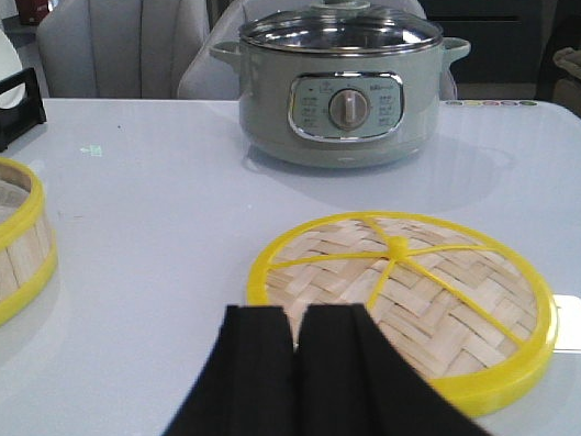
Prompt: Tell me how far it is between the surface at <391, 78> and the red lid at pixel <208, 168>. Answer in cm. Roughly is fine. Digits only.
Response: Not found

Prompt: the depth at the surface at <386, 294> (cm)? Roughly is fine. Digits only.
Response: 36

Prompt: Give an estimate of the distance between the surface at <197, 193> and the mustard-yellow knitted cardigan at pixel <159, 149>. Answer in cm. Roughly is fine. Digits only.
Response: No mustard-yellow knitted cardigan in this image

Prompt: Give the pixel coordinates of the woven lid.
Response: <409, 291>

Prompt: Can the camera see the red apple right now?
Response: No

